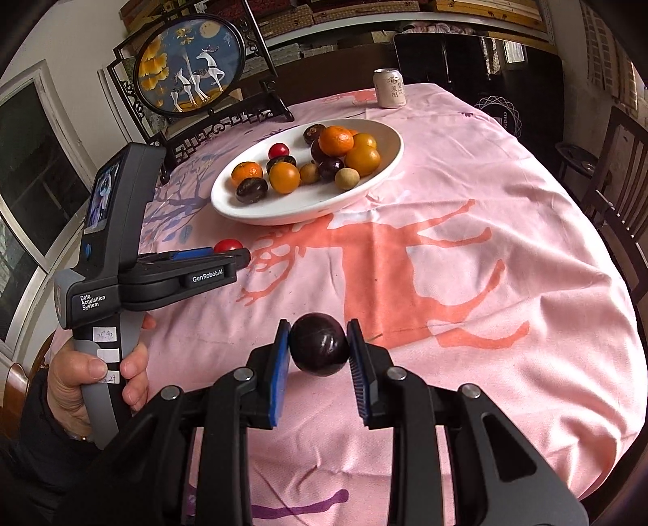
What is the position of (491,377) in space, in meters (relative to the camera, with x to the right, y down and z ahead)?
(0.102, 0.067, 0.111)

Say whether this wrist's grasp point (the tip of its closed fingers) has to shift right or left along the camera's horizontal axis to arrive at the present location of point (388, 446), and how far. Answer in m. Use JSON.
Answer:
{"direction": "right", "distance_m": 0.035}

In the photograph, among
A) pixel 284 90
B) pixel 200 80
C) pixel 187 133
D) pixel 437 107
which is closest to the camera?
pixel 437 107

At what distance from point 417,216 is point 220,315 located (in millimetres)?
201

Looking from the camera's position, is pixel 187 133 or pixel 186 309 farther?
pixel 187 133

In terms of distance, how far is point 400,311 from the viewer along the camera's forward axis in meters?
0.164

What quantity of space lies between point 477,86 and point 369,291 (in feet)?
8.997

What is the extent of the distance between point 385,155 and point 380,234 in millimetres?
121

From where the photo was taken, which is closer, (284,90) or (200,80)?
(200,80)

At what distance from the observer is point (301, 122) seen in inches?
19.95

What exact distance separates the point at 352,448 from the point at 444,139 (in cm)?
37.6

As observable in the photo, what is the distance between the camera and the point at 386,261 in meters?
0.194

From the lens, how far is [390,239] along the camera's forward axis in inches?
8.21

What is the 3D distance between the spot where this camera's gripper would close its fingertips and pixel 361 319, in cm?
4.9

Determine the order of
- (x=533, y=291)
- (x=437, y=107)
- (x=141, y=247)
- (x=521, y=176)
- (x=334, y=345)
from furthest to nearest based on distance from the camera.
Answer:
(x=437, y=107)
(x=141, y=247)
(x=521, y=176)
(x=533, y=291)
(x=334, y=345)

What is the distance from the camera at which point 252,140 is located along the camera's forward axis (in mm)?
500

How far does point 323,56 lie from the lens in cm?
90.4

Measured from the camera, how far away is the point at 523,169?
0.208 metres

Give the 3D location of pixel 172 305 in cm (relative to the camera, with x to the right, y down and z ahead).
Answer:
(-15.8, 4.4, 23.1)

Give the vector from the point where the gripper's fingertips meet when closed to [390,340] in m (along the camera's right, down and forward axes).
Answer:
(0.044, 0.013, 0.024)

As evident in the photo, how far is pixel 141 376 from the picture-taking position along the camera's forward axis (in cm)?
13.5

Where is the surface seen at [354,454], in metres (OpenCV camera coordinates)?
(0.019, 0.102, 0.105)

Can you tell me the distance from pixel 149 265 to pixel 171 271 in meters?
0.018

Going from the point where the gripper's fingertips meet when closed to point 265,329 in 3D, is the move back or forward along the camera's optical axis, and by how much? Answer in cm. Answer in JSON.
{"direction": "forward", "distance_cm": 5.6}

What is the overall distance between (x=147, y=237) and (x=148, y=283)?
0.331 meters

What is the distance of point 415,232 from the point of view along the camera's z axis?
0.671 ft

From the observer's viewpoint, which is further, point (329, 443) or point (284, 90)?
point (284, 90)
